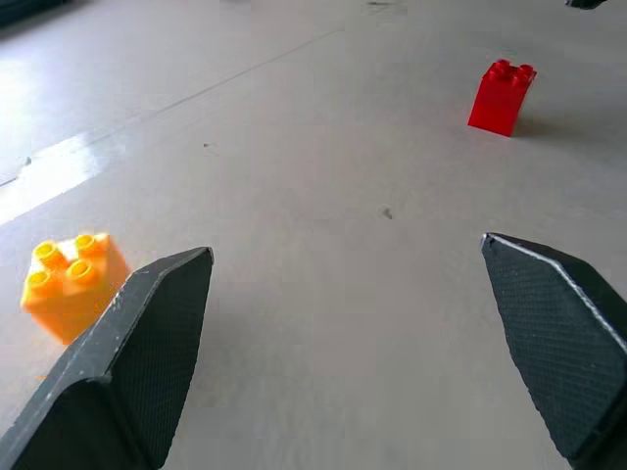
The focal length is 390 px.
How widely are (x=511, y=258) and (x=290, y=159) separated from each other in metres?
0.178

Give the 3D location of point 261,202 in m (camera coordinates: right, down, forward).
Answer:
(-0.030, -0.019, 0.219)

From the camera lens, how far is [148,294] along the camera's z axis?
6.8 centimetres

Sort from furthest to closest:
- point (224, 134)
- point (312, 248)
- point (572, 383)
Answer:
point (224, 134)
point (312, 248)
point (572, 383)

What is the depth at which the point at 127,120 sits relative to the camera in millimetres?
283

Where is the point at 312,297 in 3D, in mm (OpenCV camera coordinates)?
(-1, 28, 175)

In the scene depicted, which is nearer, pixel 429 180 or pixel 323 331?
pixel 323 331

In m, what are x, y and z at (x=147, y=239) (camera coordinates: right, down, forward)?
(-0.087, 0.002, 0.202)

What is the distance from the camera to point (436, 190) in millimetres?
222

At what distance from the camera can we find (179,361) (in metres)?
0.078

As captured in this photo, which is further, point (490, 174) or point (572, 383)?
point (490, 174)

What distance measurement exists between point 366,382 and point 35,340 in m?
0.139

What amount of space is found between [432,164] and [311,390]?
0.155 meters

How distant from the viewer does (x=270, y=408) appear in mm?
142

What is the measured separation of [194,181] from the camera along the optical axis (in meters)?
0.233

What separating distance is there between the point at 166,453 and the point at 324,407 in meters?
0.083

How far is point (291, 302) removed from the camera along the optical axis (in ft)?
0.569

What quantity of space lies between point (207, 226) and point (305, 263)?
0.059 meters

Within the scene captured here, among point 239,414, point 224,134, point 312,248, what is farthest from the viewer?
point 224,134

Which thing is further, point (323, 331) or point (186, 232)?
point (186, 232)

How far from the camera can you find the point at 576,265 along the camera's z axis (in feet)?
0.236

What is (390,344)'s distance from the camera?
159 millimetres

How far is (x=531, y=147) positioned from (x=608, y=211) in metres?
0.062
